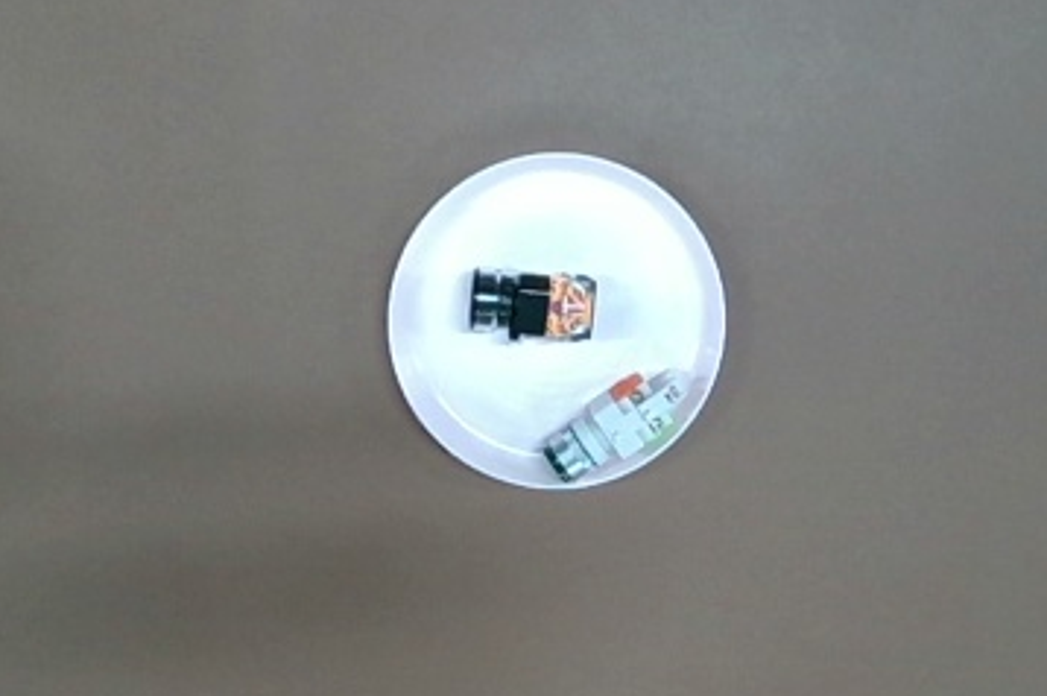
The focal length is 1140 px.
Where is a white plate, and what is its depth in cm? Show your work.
Position in the image: (486, 396)
Edges: (390, 321), (723, 321)
Span in the image = 723 - 390 = 333 px
Actual span ≈ 18.4 cm
Distance from the camera = focal length · actual span / span in the image = 1140 · 18.4 / 333 = 63.0 cm
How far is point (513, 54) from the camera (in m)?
0.622
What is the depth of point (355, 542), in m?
0.652
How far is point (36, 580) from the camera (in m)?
0.655
